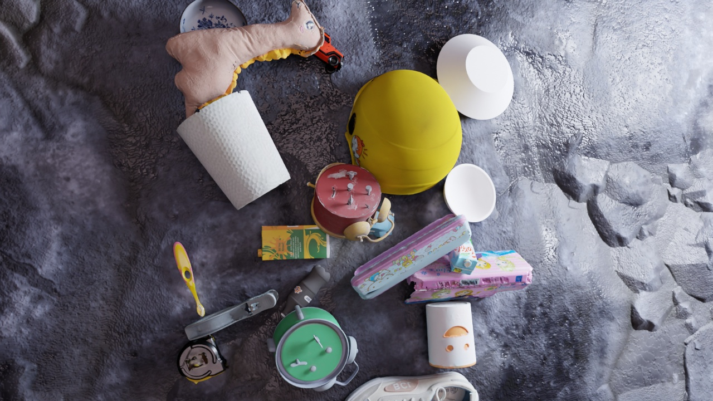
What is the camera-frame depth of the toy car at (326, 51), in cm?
93.0
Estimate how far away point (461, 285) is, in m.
0.895
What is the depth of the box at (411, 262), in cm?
86.1
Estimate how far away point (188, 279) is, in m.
0.860
